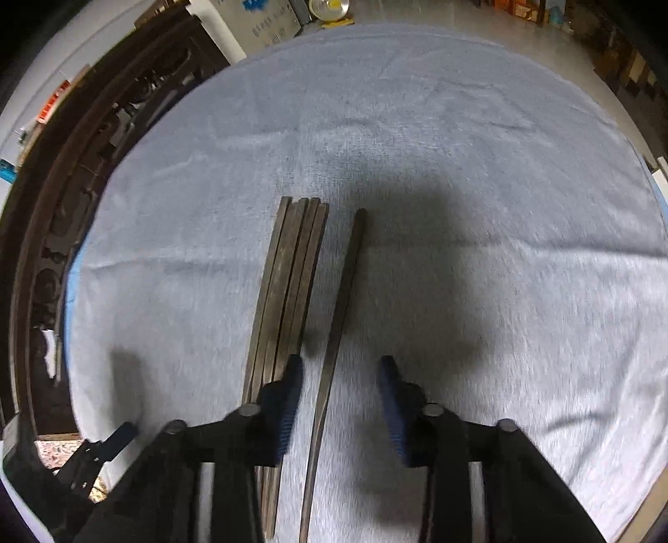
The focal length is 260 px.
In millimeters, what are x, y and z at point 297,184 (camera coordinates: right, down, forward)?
(-30, -78, 169)

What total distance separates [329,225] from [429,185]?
0.230 ft

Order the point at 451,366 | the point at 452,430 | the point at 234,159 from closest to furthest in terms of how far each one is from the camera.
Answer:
the point at 452,430 < the point at 451,366 < the point at 234,159

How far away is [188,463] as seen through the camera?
0.062 metres

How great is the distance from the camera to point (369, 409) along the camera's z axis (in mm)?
130

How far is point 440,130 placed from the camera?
0.153 m

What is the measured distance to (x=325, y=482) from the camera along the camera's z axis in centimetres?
12.6

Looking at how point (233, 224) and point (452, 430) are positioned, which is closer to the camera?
point (452, 430)

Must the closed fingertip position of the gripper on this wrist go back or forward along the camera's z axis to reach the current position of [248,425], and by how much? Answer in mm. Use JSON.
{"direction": "back", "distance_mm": 54}

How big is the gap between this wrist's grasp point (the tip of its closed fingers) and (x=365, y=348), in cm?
1.7

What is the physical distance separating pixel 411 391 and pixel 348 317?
0.061 meters

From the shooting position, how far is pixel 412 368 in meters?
0.129

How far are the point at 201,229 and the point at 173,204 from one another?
65 millimetres

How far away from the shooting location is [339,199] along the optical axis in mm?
159

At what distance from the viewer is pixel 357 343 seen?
139 millimetres

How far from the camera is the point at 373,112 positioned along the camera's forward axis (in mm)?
170

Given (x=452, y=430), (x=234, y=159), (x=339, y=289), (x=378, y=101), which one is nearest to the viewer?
(x=452, y=430)

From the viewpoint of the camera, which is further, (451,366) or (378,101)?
(378,101)

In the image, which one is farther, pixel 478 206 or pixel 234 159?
pixel 234 159

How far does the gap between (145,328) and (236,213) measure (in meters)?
0.134

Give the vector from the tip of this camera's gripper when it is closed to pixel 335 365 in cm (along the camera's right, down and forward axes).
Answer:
(-0.3, 0.3, 1.0)

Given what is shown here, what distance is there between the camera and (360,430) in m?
0.129

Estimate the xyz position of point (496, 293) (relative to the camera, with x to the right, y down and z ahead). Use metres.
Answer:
(0.089, 0.000, 0.125)

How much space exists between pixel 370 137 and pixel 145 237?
0.236m

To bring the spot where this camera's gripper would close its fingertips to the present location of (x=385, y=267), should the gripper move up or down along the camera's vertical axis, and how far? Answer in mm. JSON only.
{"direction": "up", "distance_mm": 52}

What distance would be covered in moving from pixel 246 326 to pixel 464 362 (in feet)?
0.434

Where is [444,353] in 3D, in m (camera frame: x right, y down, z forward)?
(0.056, 0.032, 0.126)
